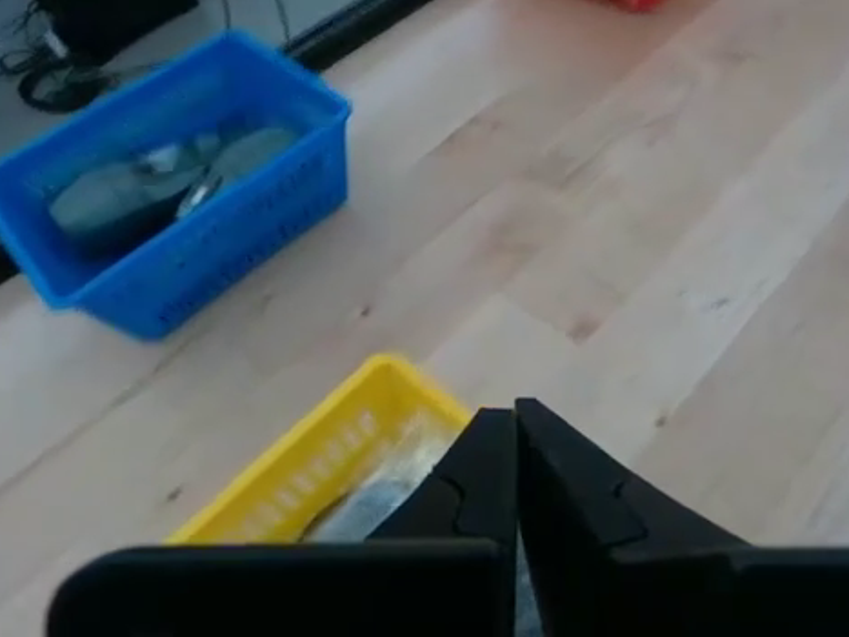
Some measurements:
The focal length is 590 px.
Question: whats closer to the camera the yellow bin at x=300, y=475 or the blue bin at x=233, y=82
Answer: The yellow bin.

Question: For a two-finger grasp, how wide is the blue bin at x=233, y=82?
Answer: 0.153 m.

